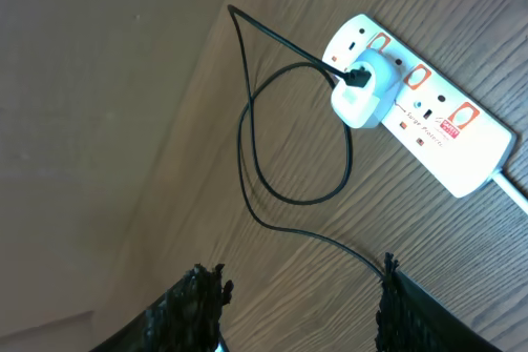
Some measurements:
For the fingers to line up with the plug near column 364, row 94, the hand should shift 52 mm to the right.
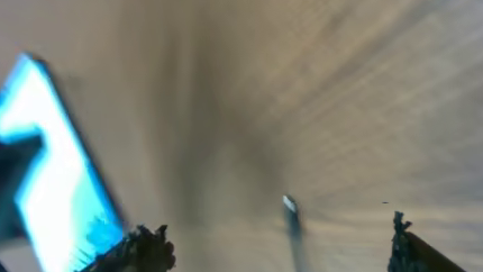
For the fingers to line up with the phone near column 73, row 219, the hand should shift 121 mm to the left.
